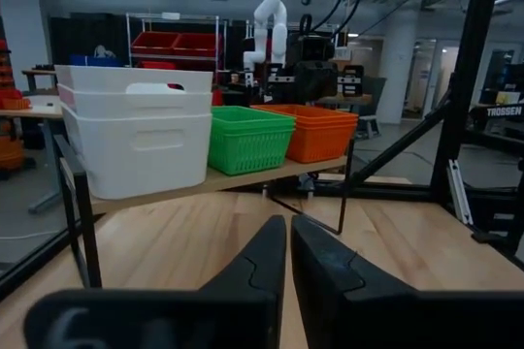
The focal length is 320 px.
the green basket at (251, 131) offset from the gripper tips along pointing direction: 29.5cm
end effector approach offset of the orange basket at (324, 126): 36.3cm
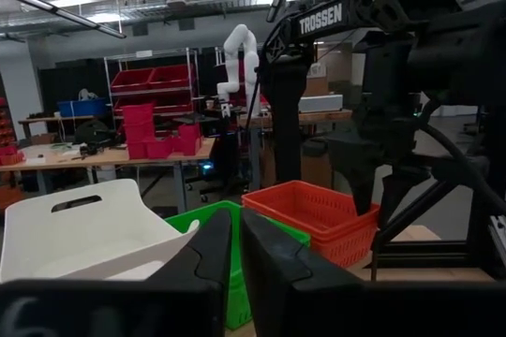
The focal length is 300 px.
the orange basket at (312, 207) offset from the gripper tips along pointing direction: 32.3cm
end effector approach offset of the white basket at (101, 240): 22.8cm
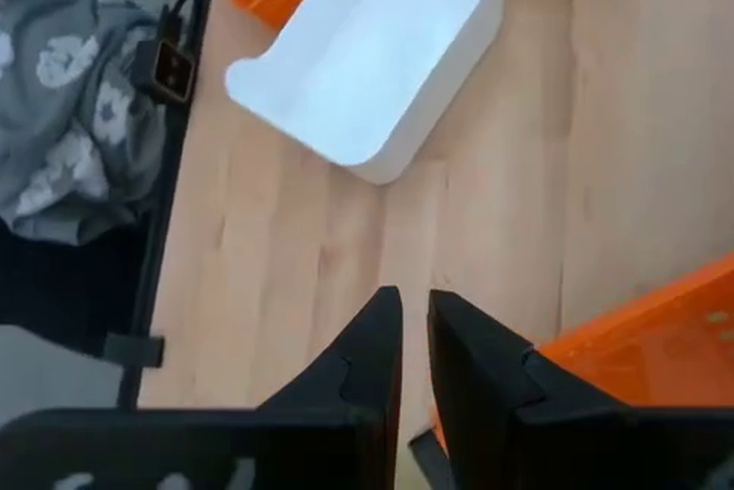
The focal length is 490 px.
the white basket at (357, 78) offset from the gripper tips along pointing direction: 34.0cm
